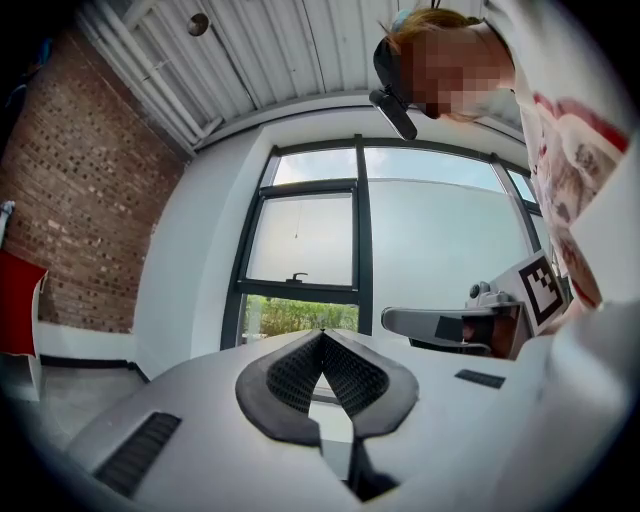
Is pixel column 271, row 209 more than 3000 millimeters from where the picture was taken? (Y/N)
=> N
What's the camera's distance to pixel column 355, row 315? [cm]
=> approximately 88.6 centimeters
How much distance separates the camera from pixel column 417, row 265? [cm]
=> approximately 89.3 centimeters
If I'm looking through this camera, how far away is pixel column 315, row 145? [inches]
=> approximately 56.7 inches
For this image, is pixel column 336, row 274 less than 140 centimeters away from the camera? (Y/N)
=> Y
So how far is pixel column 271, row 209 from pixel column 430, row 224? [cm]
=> approximately 127.0 centimeters
